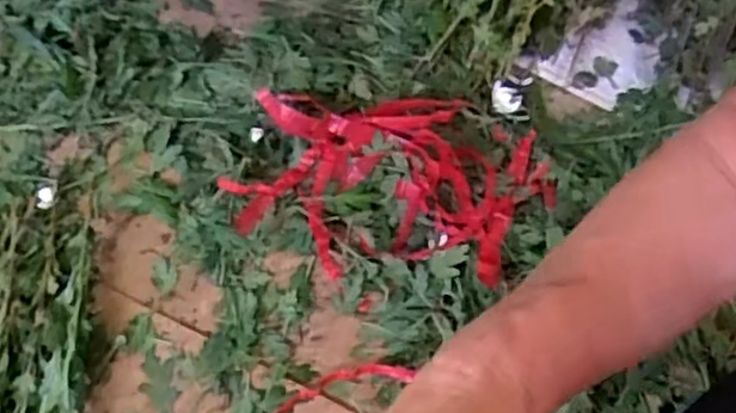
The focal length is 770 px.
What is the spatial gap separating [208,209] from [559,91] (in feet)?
1.343

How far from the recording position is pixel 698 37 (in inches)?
33.11

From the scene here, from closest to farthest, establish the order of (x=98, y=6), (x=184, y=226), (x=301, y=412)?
(x=301, y=412)
(x=184, y=226)
(x=98, y=6)

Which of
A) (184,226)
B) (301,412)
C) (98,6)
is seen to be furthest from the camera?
(98,6)

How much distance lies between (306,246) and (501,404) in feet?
1.695

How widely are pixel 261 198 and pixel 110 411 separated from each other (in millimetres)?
245

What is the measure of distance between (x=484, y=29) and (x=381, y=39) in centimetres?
11.9

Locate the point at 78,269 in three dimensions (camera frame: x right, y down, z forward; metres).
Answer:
(-0.271, 0.059, 0.720)

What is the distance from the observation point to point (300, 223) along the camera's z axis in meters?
0.777

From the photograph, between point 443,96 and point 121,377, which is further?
point 443,96

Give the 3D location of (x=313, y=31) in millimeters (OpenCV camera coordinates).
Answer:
(-61, -195, 857)

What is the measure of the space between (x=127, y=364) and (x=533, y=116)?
0.487 metres

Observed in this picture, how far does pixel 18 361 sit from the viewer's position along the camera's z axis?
70.7 centimetres

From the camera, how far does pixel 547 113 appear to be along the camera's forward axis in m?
0.879

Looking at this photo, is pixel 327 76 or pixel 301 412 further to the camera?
pixel 327 76

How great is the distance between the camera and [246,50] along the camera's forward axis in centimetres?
83.7

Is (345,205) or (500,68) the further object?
(500,68)

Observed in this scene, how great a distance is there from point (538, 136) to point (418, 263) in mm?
201

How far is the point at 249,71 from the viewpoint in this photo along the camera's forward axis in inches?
32.92

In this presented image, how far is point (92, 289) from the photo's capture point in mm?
749

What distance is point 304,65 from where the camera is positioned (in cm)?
82.1

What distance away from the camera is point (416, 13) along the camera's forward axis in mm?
882

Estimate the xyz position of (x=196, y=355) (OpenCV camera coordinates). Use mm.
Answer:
(-163, 141, 730)
